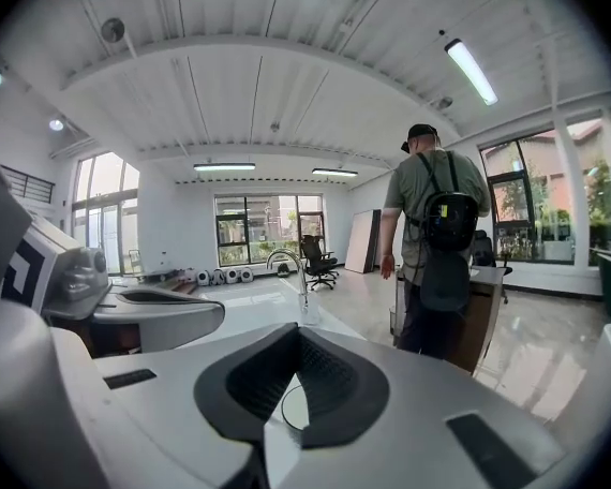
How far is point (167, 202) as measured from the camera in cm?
320.4

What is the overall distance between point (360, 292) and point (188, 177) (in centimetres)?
440.7

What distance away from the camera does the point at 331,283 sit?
3.201m

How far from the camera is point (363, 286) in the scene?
282.6cm

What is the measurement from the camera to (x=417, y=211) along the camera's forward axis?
70.6cm

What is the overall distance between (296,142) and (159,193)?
3.301 meters

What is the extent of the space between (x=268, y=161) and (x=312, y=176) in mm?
1370

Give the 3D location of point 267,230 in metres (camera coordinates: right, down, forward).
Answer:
(-1.030, -0.393, 4.301)

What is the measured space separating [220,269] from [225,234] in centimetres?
92.5

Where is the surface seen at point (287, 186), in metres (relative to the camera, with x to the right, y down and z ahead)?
(-0.478, -1.593, 4.254)

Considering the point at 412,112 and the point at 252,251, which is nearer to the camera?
the point at 412,112

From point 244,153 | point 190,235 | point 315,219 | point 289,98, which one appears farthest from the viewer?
point 315,219

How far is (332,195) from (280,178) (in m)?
1.604

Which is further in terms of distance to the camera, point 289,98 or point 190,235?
point 190,235

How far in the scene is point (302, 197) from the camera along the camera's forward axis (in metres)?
4.589

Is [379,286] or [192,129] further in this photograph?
[379,286]

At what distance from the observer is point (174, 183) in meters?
3.259

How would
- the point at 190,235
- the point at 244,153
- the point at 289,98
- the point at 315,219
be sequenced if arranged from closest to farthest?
1. the point at 289,98
2. the point at 244,153
3. the point at 190,235
4. the point at 315,219

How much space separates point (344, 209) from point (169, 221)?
187.98 inches

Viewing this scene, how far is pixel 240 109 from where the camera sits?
1.567m

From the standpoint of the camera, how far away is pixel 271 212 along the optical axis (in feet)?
14.171

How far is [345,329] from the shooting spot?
15.83 inches

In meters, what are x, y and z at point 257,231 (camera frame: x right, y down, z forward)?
(-1.276, -0.360, 4.220)
